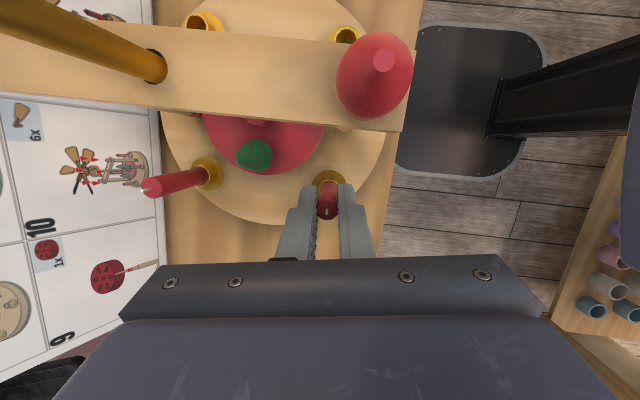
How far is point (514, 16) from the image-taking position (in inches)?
36.06

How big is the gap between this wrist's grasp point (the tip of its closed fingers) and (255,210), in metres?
0.09

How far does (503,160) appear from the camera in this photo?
2.641ft

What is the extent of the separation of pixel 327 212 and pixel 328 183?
0.06 meters

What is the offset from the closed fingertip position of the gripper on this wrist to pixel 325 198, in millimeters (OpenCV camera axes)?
(-2, 1, -21)

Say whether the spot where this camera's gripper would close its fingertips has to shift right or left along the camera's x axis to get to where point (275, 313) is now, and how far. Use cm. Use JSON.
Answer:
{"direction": "left", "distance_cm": 1.7}

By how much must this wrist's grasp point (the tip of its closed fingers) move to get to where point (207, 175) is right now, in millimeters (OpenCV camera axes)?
(-103, -20, 43)

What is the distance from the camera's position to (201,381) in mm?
48

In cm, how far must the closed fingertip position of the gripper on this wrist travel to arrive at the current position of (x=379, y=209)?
9.9

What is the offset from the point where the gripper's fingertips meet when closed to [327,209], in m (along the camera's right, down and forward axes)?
(-0.001, 0.007, -0.022)

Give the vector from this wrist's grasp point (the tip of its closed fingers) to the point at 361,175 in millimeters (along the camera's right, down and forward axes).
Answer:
(32, -20, 50)

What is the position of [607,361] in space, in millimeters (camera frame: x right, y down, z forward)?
(1222, 686, 1010)

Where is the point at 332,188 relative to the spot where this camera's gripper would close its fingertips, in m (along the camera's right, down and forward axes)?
(0.004, -0.007, 0.014)

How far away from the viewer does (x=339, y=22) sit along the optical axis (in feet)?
0.61

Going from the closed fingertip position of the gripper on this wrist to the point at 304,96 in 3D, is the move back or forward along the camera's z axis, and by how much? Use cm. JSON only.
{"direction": "back", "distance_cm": 9.4}

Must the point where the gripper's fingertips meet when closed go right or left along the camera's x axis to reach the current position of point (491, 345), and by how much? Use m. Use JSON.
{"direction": "right", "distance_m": 0.030}

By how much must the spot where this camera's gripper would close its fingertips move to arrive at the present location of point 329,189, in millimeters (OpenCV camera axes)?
(1, -6, 6)

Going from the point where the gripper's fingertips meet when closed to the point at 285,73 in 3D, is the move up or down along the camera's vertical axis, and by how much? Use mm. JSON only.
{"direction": "up", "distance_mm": 35}
